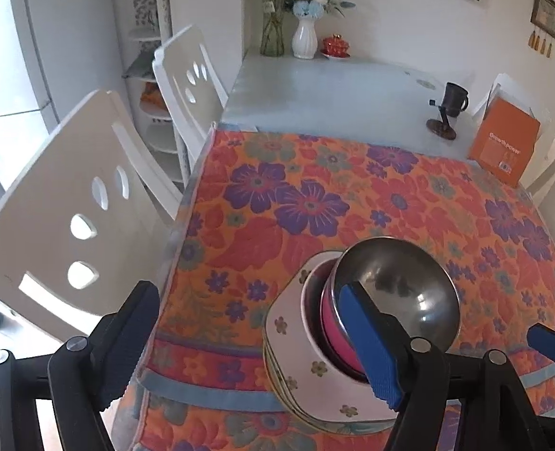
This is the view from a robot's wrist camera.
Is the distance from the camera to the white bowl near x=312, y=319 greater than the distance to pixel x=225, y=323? No
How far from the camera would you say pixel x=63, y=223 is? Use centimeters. 25.2 centimeters
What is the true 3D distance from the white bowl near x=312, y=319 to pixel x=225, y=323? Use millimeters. 119 millimeters
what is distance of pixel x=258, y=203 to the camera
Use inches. 15.4 inches
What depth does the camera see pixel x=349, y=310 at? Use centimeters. 10.5 centimeters
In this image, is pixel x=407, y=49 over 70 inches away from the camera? No
